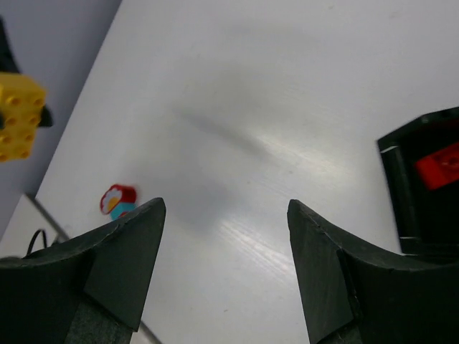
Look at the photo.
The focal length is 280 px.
If I rotate the picture 270 degrees clockwise, is the gripper above or below the red brick seen at (439, 164)?

below

In which direction, right or left, would the red brick seen at (439, 164) travel across the frame if it were taken away from the middle?

right

